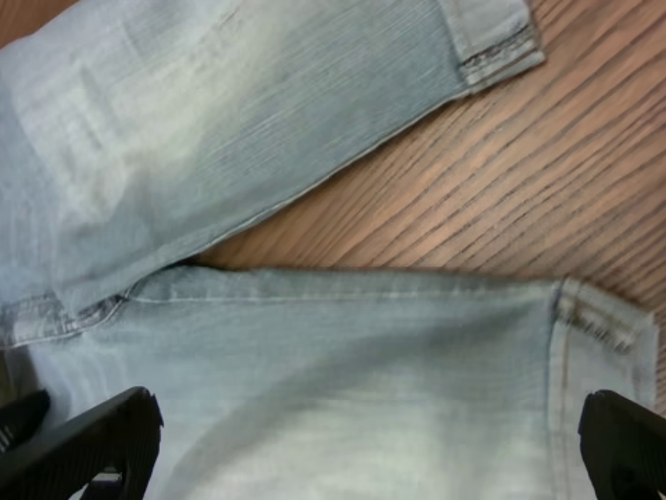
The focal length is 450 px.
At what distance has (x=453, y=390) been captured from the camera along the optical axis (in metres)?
0.223

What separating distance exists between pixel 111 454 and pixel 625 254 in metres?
0.193

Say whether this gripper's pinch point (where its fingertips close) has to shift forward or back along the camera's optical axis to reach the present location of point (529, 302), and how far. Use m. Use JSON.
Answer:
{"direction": "forward", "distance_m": 0.105}

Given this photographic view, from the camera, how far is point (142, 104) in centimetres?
29.3

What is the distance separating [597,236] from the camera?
185mm

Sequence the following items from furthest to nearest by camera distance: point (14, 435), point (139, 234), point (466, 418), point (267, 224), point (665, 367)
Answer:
point (14, 435) > point (139, 234) > point (267, 224) > point (466, 418) > point (665, 367)

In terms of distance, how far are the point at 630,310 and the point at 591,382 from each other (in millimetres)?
36

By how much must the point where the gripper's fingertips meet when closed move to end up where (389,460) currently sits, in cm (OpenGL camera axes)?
(2.4, -8.1, -15.1)

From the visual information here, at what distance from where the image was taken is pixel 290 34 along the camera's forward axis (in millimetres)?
251

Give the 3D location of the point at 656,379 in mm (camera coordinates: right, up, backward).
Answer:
(137, -55, -179)

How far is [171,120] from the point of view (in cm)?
28.7

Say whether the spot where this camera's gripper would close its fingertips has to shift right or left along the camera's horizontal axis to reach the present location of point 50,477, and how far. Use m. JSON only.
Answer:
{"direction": "left", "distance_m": 0.048}

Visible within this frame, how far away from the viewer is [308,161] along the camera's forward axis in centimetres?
25.3

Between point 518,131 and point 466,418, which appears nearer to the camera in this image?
point 518,131

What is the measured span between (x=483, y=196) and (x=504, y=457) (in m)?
0.128

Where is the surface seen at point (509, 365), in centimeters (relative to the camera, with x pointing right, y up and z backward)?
(8.4, -5.5, -20.8)

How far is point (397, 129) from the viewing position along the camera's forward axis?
22.6 cm

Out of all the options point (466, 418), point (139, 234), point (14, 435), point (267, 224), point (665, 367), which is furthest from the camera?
point (14, 435)

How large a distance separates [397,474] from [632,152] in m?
0.198

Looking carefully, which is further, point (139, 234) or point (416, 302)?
point (139, 234)

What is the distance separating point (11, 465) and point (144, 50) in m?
0.280

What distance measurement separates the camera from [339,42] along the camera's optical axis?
0.782 feet

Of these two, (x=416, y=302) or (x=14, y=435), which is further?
(x=14, y=435)

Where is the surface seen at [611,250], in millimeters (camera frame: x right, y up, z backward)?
(119, 0, -183)

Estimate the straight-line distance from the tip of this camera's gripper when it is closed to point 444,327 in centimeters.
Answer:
13.3

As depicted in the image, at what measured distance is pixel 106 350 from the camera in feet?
1.135

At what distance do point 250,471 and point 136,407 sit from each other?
0.764ft
